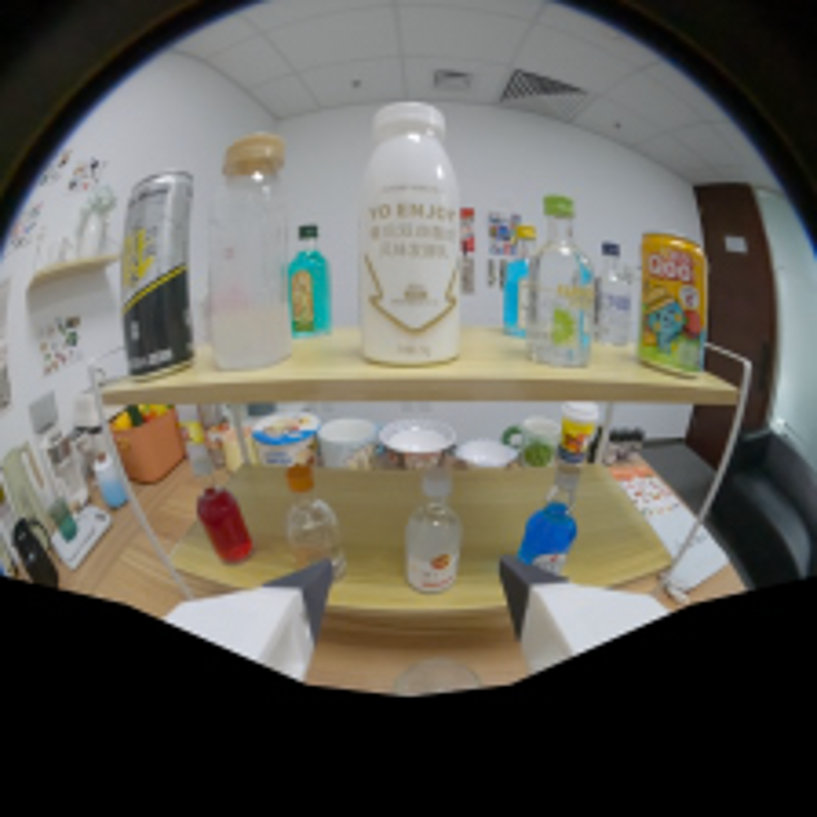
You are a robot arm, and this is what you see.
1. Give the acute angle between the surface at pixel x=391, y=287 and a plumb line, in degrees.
1
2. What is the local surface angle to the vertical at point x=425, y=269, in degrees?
1
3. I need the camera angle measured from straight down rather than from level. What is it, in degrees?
68
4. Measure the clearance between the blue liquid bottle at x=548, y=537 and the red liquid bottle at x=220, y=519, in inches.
8.4
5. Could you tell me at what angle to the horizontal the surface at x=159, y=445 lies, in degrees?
83
